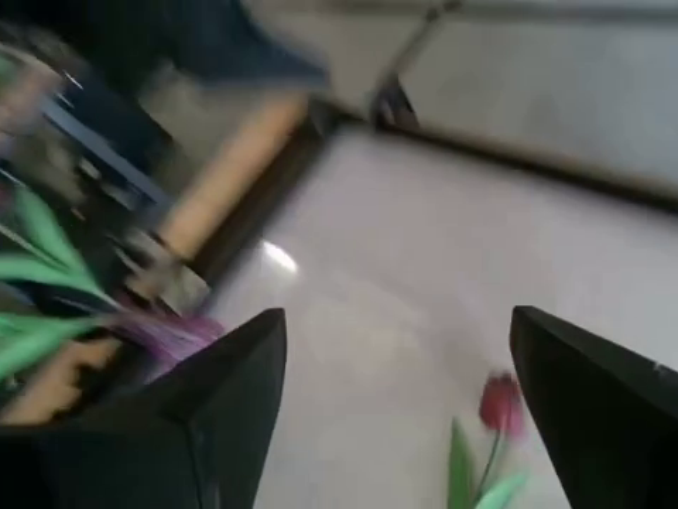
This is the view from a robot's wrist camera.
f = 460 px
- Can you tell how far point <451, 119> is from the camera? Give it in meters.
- 1.661 meters
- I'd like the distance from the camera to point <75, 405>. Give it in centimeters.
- 59.1 centimeters
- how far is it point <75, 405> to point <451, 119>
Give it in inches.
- 58.2 inches
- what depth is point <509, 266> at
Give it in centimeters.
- 42.2 centimeters
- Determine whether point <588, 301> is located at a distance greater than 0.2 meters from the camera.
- Yep
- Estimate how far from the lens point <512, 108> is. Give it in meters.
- 1.547 meters
